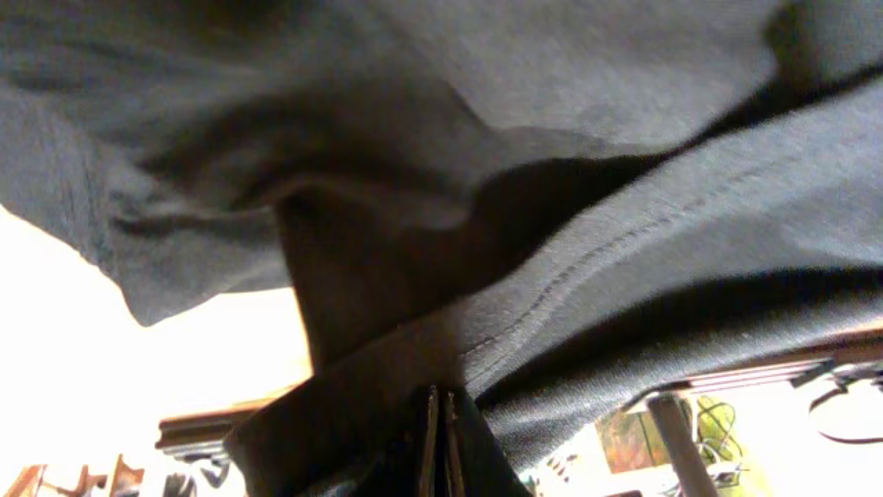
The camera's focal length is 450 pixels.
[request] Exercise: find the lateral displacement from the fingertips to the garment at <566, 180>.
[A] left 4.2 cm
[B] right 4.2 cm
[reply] [B]
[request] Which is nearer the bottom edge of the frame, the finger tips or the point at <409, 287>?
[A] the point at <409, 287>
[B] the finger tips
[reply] [B]
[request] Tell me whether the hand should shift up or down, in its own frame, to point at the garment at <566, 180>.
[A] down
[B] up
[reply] [B]
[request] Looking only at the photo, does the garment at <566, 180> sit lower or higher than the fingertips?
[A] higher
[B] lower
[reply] [A]
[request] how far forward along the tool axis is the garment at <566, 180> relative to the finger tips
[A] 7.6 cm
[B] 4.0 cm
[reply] [A]
